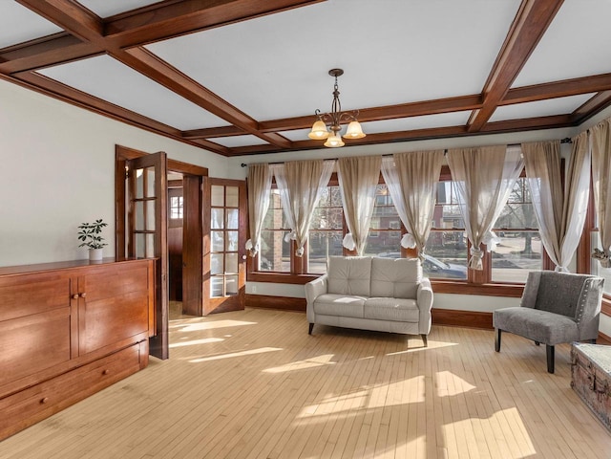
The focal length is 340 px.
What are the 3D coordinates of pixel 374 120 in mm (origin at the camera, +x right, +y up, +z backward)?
(817, 1290, -4008)

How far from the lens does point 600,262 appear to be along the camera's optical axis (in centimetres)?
348

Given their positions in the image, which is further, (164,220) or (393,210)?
(393,210)

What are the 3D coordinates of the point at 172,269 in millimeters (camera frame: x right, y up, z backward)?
(-2564, -763, -6539)

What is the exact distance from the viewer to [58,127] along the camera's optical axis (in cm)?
335

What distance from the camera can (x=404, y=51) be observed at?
2625mm

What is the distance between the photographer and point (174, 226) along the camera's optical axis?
6391mm

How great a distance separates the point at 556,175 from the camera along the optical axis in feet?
14.1

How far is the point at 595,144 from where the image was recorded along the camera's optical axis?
3684 mm

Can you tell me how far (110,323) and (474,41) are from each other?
3731 mm

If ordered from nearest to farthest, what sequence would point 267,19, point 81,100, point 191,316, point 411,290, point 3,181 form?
point 267,19 < point 3,181 < point 81,100 < point 411,290 < point 191,316

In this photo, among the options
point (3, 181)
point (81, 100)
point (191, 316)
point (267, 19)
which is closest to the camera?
point (267, 19)

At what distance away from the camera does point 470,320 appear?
4.67 metres

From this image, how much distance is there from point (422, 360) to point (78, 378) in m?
3.18

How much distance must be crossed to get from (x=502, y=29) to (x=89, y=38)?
2.80 m

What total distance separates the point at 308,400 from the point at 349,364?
0.83 meters

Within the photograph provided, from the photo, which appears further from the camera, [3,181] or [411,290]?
[411,290]

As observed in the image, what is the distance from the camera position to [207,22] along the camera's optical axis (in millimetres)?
2104

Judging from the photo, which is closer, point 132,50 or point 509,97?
point 132,50

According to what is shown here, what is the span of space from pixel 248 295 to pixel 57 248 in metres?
3.14

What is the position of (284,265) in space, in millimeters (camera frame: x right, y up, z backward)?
(-367, -611, -5797)

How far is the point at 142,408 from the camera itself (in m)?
2.64

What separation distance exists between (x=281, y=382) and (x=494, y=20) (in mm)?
3224
